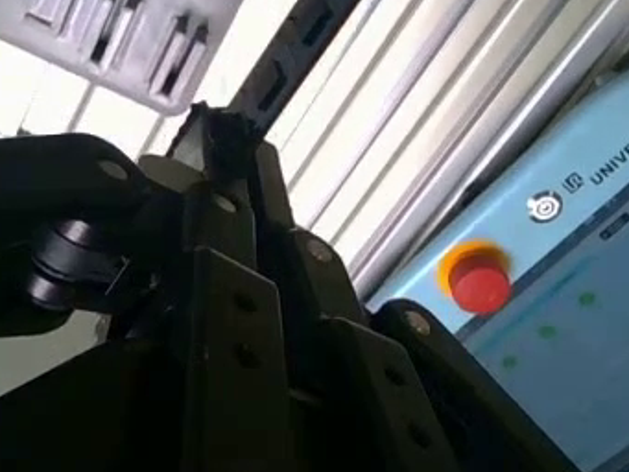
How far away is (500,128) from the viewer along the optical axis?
15.56 inches

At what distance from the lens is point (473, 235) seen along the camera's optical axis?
388 millimetres

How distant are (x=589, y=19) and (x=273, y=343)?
33.6 centimetres

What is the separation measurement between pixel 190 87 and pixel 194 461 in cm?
31.2

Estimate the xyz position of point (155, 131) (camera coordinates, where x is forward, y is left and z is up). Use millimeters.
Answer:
(375, 83, 55)

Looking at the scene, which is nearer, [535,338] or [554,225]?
[554,225]

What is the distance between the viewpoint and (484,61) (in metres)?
0.38

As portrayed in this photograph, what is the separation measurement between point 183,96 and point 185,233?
0.27 meters

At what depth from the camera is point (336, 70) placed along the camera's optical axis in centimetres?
36.9

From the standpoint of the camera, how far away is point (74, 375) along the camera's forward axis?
0.252 feet

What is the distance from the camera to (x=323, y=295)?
0.373 ft

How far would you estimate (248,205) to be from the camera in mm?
127

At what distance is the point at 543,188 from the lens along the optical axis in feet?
1.24

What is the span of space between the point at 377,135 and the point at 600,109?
10.5cm

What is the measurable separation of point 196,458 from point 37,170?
0.169ft

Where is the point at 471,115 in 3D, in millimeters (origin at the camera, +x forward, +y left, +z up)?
(389, -80, 63)

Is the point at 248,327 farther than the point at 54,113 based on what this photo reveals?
No

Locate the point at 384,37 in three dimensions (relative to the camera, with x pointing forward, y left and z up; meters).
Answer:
(0.363, -0.034, 0.098)

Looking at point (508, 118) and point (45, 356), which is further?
point (45, 356)

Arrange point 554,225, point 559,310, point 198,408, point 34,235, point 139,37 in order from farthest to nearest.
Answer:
point 559,310, point 554,225, point 139,37, point 34,235, point 198,408

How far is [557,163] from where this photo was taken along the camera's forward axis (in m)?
0.37

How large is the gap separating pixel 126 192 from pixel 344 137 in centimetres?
28.9

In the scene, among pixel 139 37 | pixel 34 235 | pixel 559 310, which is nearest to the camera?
pixel 34 235
